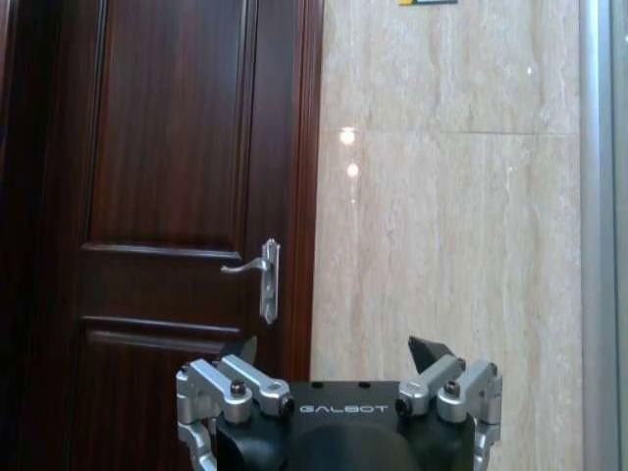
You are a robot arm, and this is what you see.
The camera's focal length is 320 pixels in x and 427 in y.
[INFO] measured depth of pixel [46, 371] (cm): 80.7
[INFO] measured depth of pixel [611, 403] (cm): 53.3
[INFO] pixel [435, 440] range from camera (cm): 12.0
[INFO] pixel [217, 139] depth (from camera) (cm): 80.1
[INFO] range to pixel [495, 345] (cm): 59.7
[INFO] pixel [37, 150]/pixel [438, 88] farther from lens: pixel [37, 150]
